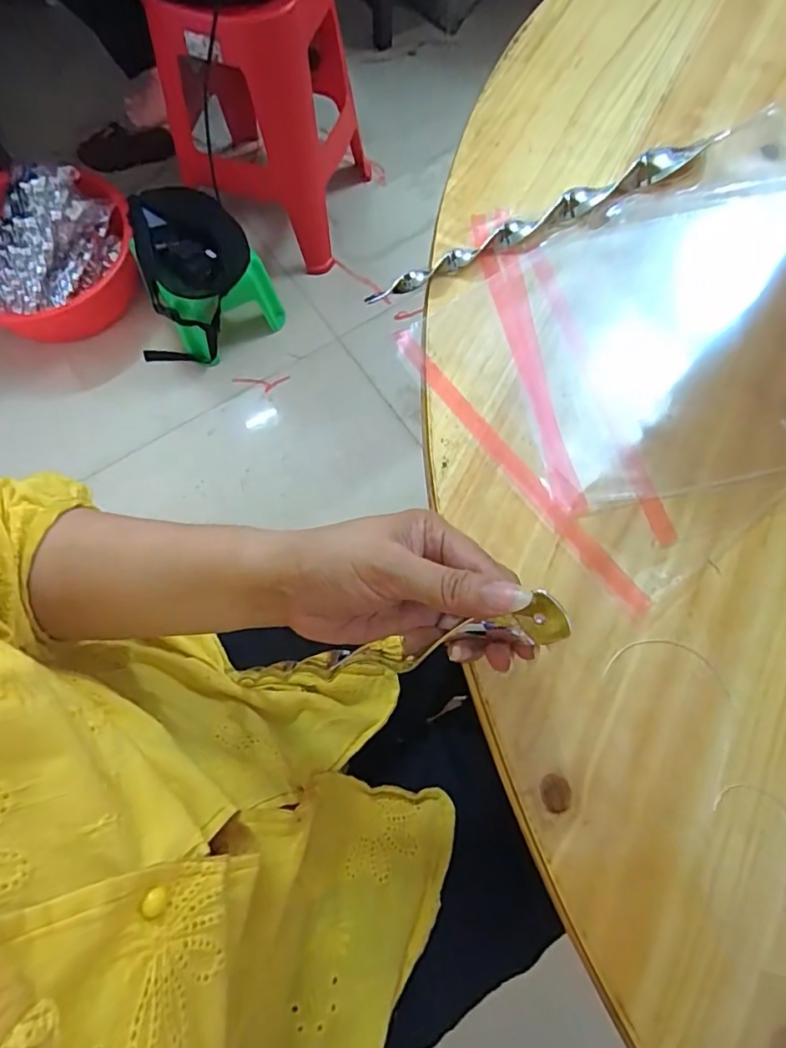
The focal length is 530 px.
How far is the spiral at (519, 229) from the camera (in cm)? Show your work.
Edge pixels: (377, 302), (726, 133)
Actual size: about 26.2 cm
Size in the image = sqrt((726 - 377)^2 + (302 - 133)^2) = 388 px
Distance = focal length * actual size / size in the image = 530 * 26.2 / 388 = 35.8 cm
